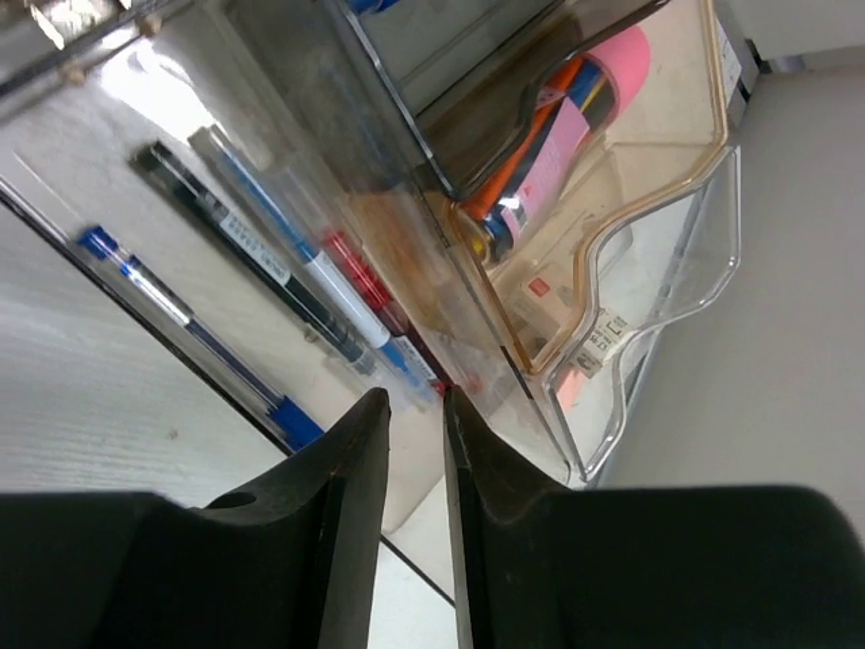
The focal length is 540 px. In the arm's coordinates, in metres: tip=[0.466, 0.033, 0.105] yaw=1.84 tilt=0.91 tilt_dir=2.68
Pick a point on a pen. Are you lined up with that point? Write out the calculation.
Pen: pixel (211, 142)
Where the gripper would land if it went straight down: (295, 344)
Error right in the image ≈ -0.026 m
Error up in the image ≈ 0.071 m
Image right, in the arm's axes = (cos(yaw), sin(yaw)) = (cos(1.84), sin(1.84)) = (-0.266, 0.964)
Image up, in the arm's axes = (-sin(yaw), cos(yaw)) = (-0.964, -0.266)
Move = error right × image right + error up × image up = -0.026 × (-0.266, 0.964) + 0.071 × (-0.964, -0.266) = (-0.062, -0.044) m
Target = tip + move = (0.466, 0.033) + (-0.062, -0.044) = (0.404, -0.011) m
Distance to move = √((-0.062)² + (-0.044)²) = 0.076 m
Lined up (within 0.02 m)? 0.076 ≥ 0.02, so no
